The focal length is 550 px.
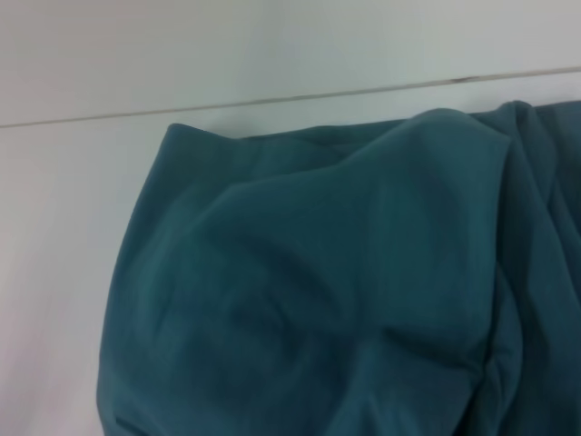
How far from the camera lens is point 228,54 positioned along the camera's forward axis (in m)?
0.44

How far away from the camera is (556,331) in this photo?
0.796ft

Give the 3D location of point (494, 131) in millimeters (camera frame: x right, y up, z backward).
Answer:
(100, 45, -279)

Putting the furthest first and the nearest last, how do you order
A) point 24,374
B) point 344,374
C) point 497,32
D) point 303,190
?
1. point 24,374
2. point 497,32
3. point 303,190
4. point 344,374

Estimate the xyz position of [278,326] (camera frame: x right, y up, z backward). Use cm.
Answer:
(-0.8, -5.1, -26.2)

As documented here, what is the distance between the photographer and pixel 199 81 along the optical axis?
44.1cm

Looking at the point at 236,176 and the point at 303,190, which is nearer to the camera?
the point at 303,190

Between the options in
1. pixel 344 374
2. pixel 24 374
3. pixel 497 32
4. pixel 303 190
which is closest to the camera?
pixel 344 374

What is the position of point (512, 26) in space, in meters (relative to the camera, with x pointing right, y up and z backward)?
(0.131, 0.117, -0.335)

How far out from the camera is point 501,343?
245mm

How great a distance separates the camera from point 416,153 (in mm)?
282

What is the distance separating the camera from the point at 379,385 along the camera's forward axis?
23.9cm

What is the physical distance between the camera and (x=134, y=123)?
1.495ft

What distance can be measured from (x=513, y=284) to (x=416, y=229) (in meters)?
0.05

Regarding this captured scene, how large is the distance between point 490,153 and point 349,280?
93 millimetres

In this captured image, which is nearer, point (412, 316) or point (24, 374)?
point (412, 316)

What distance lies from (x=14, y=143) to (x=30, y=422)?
26.9 cm

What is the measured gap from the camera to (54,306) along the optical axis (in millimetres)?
414

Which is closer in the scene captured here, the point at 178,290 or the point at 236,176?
the point at 178,290

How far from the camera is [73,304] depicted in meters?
0.41

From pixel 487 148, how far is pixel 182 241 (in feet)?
0.54

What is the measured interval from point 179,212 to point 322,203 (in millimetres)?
105

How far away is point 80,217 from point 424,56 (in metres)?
0.29
